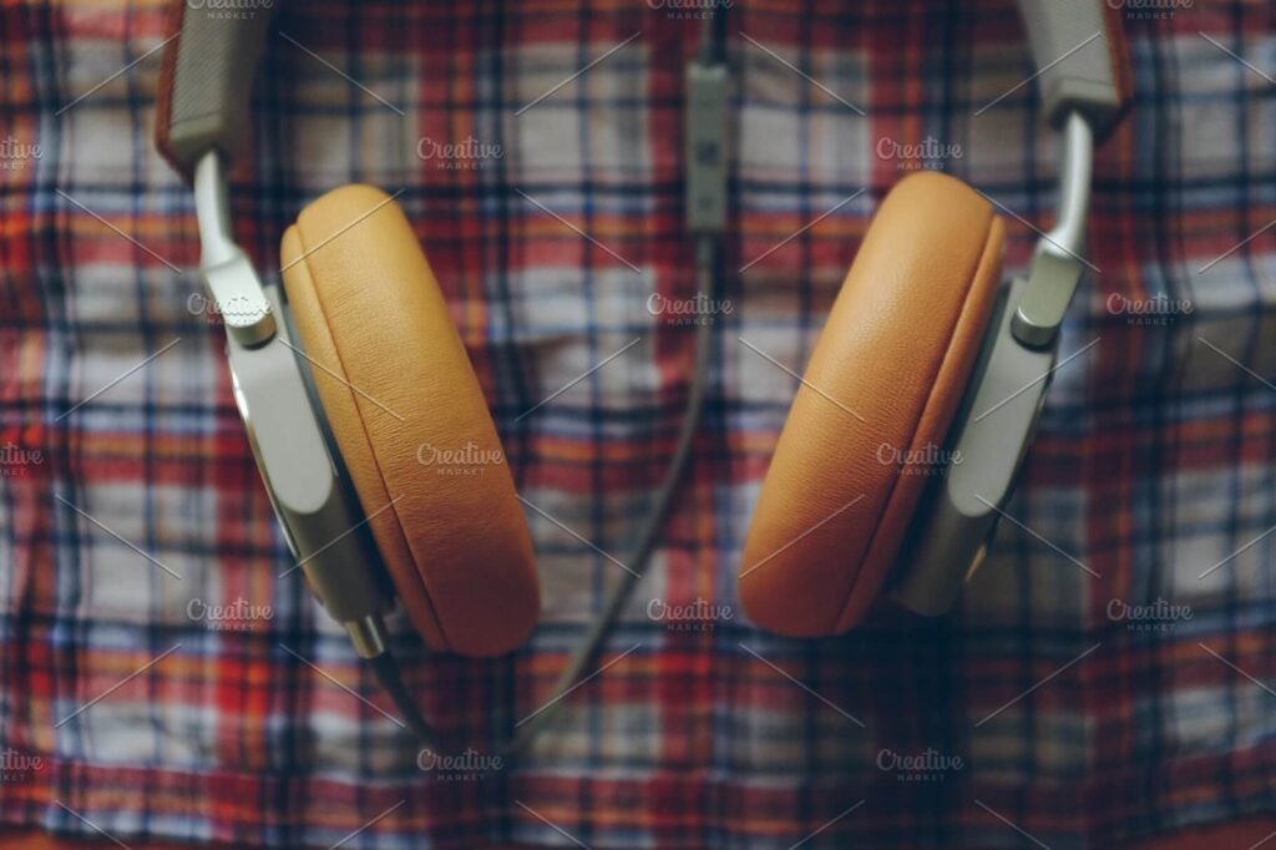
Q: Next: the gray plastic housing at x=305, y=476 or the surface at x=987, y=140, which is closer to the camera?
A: Pretty sure it's the gray plastic housing at x=305, y=476.
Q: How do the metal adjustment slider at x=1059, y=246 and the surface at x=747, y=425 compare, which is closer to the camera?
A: The metal adjustment slider at x=1059, y=246 is closer to the camera.
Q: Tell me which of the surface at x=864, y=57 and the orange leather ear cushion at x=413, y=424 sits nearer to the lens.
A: The nearer one is the orange leather ear cushion at x=413, y=424.
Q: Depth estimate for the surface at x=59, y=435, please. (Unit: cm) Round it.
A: I'd say 30 cm.
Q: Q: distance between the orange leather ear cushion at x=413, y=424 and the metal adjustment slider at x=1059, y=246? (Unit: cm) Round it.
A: Straight line: 11 cm.
